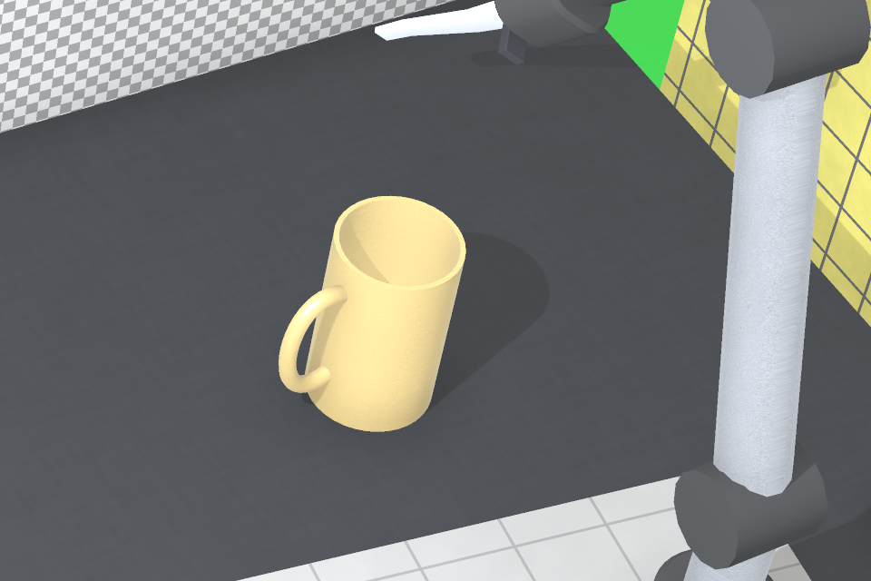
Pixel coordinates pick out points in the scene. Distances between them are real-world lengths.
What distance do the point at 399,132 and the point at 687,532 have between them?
425 mm

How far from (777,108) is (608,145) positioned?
50.7 centimetres

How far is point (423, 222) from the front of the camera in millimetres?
2184

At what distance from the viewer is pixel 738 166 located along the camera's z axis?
1942mm

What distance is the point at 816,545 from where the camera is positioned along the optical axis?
2200 millimetres

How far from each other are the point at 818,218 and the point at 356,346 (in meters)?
0.54

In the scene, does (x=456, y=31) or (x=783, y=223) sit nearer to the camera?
(x=783, y=223)

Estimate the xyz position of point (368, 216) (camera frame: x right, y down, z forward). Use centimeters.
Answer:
(-3.7, -4.2, 217.9)

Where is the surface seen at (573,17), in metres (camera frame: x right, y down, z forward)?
(0.075, -0.149, 2.114)

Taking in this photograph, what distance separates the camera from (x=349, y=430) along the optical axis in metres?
2.20

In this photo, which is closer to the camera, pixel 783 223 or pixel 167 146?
pixel 783 223

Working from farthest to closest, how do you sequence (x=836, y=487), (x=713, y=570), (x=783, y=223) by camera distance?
(x=836, y=487) → (x=713, y=570) → (x=783, y=223)

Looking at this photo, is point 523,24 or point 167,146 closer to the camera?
point 523,24

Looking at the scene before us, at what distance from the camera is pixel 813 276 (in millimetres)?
2358

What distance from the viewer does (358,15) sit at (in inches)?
96.17

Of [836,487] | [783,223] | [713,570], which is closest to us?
[783,223]

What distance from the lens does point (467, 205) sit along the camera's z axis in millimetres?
2352

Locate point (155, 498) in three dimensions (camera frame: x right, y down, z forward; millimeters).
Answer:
(-155, 115, 2142)

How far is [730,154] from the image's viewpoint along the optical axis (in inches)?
105.06

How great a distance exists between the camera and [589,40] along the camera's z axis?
2.48m

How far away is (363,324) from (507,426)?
0.13 meters

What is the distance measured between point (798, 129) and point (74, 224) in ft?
1.77
